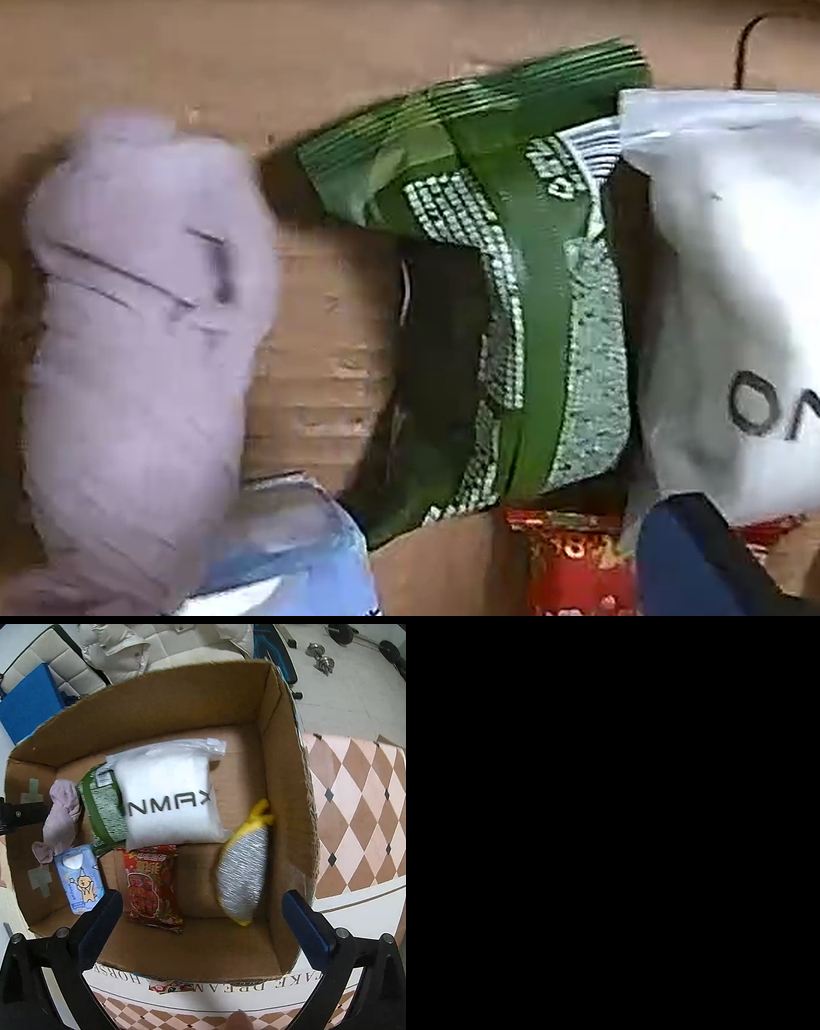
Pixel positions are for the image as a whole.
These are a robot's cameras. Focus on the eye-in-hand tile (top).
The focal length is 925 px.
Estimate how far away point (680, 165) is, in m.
0.198
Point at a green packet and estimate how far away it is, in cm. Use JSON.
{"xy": [499, 300], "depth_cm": 19.9}
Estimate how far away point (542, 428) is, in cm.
20.7
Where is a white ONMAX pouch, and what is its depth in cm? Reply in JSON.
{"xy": [813, 300], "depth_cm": 18.2}
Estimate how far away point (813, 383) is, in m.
0.182
